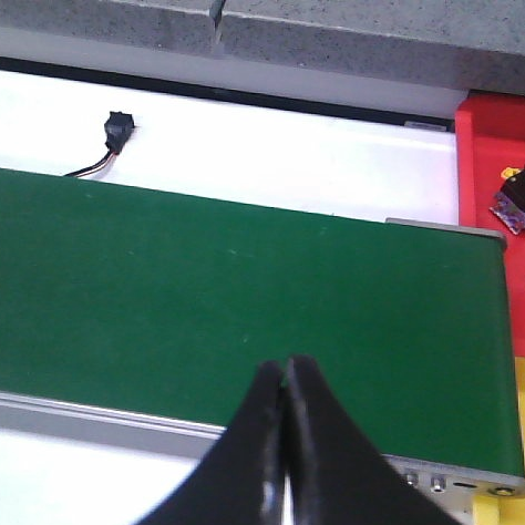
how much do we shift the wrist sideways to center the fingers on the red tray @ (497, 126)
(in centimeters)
Right: 18.9 cm
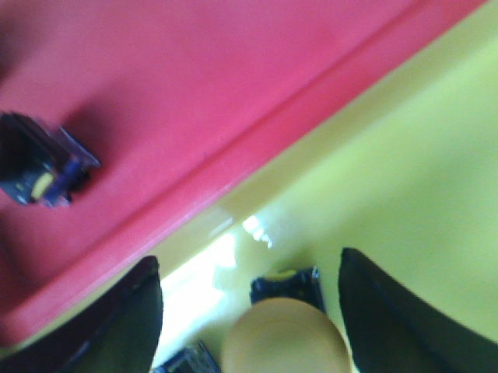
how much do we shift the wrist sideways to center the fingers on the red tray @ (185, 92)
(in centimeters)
Left: 3.7 cm
